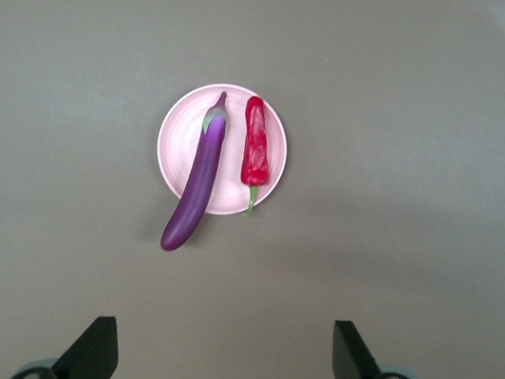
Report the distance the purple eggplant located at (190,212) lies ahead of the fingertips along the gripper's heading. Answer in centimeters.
Approx. 37.1 centimeters.
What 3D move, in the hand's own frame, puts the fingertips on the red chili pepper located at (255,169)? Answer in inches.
0.8 inches right; 3.0 inches up; 15.7 inches forward.
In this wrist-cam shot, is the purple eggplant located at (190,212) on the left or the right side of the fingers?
Left.
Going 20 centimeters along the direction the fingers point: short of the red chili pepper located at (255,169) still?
Yes.
